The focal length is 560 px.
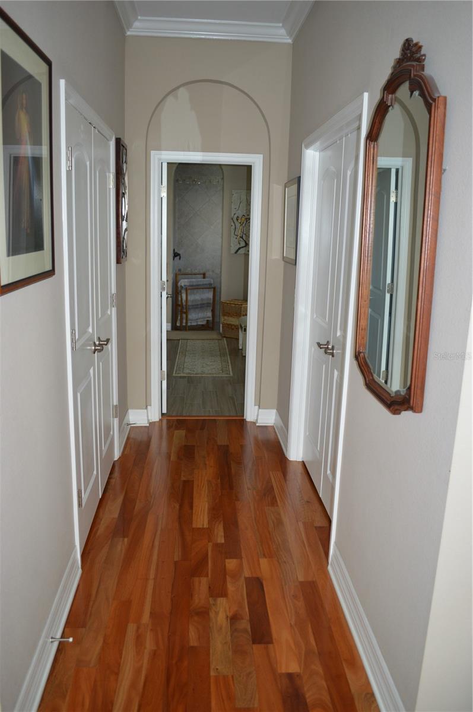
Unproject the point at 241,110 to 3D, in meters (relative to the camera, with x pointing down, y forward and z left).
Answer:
(-1.87, 4.29, -0.04)

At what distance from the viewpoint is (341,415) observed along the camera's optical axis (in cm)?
260

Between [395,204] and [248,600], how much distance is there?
1.77 meters

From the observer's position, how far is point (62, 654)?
2143mm

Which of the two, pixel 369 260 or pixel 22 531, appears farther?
pixel 369 260

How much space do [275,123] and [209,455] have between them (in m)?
2.55

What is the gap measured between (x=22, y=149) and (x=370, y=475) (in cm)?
169

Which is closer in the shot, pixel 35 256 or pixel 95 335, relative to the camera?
pixel 35 256

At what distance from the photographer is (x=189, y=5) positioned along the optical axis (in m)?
3.73

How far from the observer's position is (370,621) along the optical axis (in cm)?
215

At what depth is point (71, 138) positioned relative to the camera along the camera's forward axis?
8.00 feet

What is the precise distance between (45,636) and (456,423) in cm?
163

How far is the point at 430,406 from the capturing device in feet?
5.44

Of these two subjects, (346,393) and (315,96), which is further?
(315,96)

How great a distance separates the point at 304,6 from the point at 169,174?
5.08 metres

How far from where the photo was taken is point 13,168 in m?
1.65

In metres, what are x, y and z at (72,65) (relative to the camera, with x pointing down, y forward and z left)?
(-1.28, 2.47, 0.72)

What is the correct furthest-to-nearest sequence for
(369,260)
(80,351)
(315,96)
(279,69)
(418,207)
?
1. (279,69)
2. (315,96)
3. (80,351)
4. (369,260)
5. (418,207)

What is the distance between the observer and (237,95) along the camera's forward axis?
4.27m

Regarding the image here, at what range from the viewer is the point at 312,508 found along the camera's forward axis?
333 centimetres

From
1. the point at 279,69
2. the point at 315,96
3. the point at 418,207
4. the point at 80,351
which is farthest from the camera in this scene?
the point at 279,69

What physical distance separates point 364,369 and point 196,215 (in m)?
6.95

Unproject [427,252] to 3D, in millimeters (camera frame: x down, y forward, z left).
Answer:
(-299, 1628, -550)
